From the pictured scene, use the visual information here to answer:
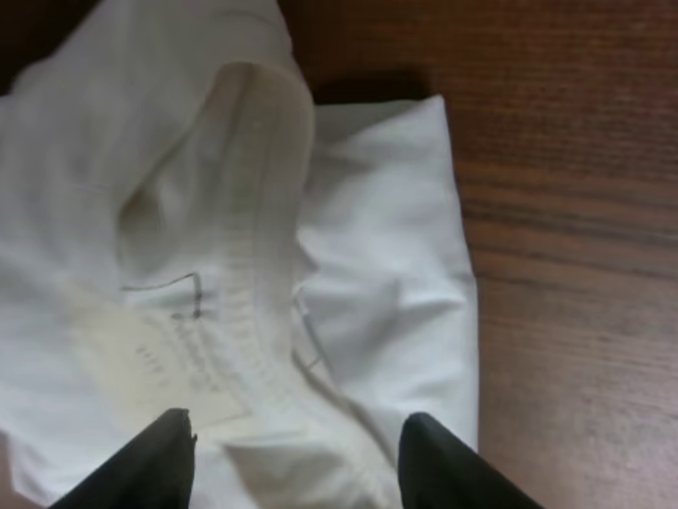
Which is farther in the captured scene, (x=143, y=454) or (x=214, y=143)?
(x=214, y=143)

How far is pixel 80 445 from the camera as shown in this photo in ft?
0.551

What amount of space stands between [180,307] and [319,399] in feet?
0.179

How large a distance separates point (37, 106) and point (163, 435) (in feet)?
0.376

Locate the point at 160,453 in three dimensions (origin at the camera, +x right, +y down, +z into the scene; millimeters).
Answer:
(-28, 31, 72)

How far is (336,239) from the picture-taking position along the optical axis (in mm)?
143

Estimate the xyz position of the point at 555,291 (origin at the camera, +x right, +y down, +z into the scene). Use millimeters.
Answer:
(67, 12, 157)

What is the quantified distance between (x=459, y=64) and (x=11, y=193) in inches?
5.59

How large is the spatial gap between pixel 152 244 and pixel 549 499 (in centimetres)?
16.5

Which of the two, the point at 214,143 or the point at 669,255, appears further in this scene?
the point at 669,255

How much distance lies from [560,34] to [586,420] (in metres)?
0.122

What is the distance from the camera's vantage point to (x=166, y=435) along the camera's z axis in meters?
0.077

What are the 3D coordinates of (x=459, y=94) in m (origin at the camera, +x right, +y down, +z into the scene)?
(0.035, -0.047, 0.145)

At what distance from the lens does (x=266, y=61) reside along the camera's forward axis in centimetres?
11.9

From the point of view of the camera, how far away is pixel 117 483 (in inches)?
2.40

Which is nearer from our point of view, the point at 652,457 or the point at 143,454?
the point at 143,454

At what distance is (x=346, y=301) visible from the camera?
0.152 meters

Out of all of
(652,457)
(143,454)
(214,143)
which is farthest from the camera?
(652,457)

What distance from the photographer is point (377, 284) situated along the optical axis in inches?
5.87

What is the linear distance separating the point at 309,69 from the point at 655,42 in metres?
0.093

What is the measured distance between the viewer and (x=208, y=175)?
126 millimetres

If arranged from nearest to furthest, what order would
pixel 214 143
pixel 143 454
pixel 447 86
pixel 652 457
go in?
pixel 143 454 < pixel 214 143 < pixel 447 86 < pixel 652 457

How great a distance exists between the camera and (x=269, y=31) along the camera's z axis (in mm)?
124
